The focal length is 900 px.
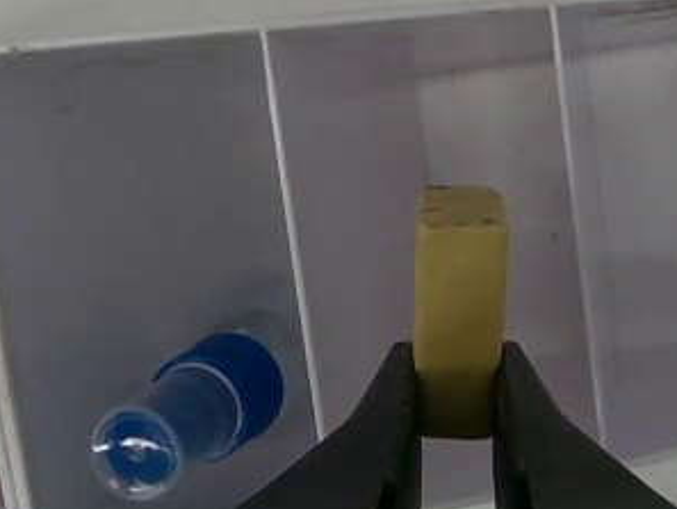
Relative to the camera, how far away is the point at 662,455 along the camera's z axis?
17.6 cm

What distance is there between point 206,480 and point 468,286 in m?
0.095

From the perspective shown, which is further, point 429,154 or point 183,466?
point 429,154

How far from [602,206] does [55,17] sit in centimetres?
18.6

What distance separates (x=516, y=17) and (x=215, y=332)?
0.293ft

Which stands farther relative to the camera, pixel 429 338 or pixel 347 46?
pixel 347 46

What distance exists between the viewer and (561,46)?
0.169 meters

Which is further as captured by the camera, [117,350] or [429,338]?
[117,350]

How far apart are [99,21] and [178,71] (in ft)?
0.427

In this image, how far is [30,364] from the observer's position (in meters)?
0.167

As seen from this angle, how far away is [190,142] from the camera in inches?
7.38

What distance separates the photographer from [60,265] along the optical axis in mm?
171

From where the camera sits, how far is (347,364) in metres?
0.176

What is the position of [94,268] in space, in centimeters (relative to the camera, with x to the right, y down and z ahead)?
(-4.5, 0.2, 17.5)

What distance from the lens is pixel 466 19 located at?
0.554 feet

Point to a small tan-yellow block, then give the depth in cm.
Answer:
(459,265), 12.3 cm

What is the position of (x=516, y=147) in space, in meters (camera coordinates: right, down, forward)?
(0.052, -0.032, 0.259)

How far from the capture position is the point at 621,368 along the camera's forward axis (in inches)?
9.59
